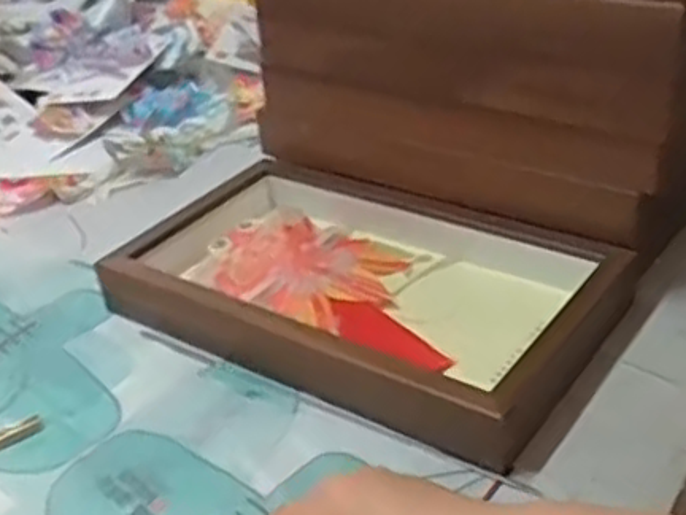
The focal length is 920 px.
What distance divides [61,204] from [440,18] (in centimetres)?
43.7

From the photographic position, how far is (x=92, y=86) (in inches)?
41.53

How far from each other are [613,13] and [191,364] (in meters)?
0.368

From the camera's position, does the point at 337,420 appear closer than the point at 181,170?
Yes

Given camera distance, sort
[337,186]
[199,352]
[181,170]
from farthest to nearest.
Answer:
[181,170], [337,186], [199,352]

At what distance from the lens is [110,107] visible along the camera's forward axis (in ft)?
3.392

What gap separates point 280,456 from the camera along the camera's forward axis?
0.563m

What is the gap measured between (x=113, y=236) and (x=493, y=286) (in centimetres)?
34.1

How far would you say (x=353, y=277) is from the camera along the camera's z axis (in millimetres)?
700

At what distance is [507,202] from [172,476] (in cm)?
32.0

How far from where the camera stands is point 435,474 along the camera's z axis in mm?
546

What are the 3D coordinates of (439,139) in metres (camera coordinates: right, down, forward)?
(0.074, -0.092, 0.709)

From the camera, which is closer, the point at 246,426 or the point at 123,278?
the point at 246,426

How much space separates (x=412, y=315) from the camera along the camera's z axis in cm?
66.8

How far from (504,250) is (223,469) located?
0.892 feet

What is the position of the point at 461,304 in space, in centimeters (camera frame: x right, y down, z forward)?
(8.9, 3.5, 68.4)

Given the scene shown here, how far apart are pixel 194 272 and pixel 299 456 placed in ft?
0.708

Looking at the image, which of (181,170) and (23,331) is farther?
(181,170)

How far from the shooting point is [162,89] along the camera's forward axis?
3.517 feet

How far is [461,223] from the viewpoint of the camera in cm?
72.0

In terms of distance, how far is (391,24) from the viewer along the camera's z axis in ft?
2.261

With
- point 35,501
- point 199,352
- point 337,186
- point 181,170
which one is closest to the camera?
point 35,501

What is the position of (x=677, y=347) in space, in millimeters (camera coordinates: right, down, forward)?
(228, 61, 620)
